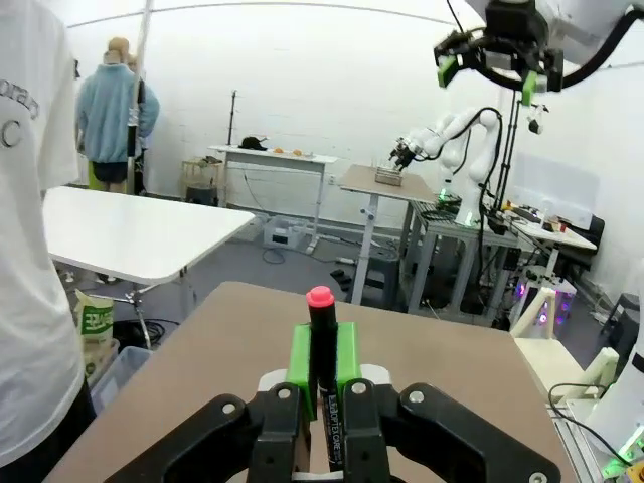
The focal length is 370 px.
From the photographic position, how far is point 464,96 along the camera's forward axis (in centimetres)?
345.9

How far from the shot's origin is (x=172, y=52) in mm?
3686

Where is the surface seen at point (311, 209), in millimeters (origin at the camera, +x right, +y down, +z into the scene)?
(-156, -469, 4109)

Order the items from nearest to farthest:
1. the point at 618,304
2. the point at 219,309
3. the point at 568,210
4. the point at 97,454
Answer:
the point at 97,454
the point at 219,309
the point at 568,210
the point at 618,304

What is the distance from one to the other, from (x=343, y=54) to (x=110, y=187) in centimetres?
268.2

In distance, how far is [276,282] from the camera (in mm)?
2782

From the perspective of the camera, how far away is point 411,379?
20.26 inches

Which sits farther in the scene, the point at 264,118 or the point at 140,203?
the point at 264,118

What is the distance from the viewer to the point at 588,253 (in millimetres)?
2528

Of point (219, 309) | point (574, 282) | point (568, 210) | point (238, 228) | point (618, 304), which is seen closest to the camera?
point (219, 309)

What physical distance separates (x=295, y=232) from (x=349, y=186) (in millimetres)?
1402

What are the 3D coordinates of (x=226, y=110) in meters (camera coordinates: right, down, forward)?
(-1.117, -1.603, 3.836)

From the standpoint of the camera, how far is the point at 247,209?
4.194 m

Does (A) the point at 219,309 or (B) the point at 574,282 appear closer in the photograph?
(A) the point at 219,309

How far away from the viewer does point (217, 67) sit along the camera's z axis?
3695mm

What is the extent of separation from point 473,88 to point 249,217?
3340mm

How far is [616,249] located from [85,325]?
13.373 ft

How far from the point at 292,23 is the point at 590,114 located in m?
3.550

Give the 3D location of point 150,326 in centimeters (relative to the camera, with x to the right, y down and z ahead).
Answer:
(-104.5, 45.0, 198.2)

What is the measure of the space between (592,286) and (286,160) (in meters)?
3.237

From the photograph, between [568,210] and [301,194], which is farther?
[301,194]

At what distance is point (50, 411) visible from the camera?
370mm

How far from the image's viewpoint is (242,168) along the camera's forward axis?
4037mm
